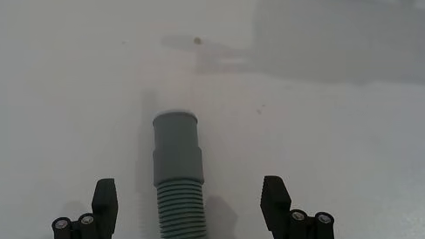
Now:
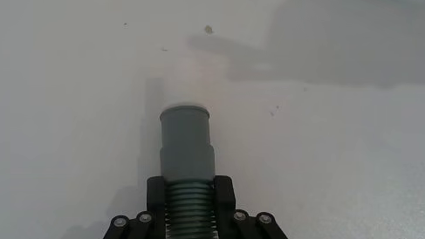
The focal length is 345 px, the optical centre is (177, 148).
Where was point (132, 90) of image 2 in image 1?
[127, 102]
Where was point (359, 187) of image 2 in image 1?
[343, 175]
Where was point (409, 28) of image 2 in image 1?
[386, 24]
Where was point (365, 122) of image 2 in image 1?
[346, 115]
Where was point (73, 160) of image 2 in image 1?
[78, 168]
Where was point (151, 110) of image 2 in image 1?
[145, 118]
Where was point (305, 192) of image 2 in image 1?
[291, 183]
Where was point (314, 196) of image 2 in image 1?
[300, 186]
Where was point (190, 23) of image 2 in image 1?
[177, 38]
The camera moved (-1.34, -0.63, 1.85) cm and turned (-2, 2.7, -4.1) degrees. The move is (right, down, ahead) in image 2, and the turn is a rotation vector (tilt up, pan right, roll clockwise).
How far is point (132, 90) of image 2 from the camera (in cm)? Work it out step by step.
Match in image 1: (127, 102)
Lens distortion: small
Corrected for the turn = (127, 102) rotated by (2, -2.7, 4.1) degrees = (114, 85)
Parallax in x = 114 - 132 = -18 px
Pixels from centre = 114 - 177 = -63 px
Depth = (focal length · move right - pixels from centre · move ahead) / parallax = (345 · (-1.34) - (-63) · 1.85) / (-18) = (-462.3 - (-116.55)) / (-18) = -345.75 / (-18) = 19.2 cm
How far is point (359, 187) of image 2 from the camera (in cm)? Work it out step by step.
Match in image 1: (343, 175)
Lens distortion: small
Corrected for the turn = (343, 175) rotated by (2, -2.7, 4.1) degrees = (321, 173)
Parallax in x = 321 - 359 = -38 px
Pixels from centre = 321 - 177 = 144 px
Depth = (focal length · move right - pixels from centre · move ahead) / parallax = (345 · (-1.34) - 144 · 1.85) / (-38) = (-462.3 - 266.4) / (-38) = -728.7 / (-38) = 19.2 cm
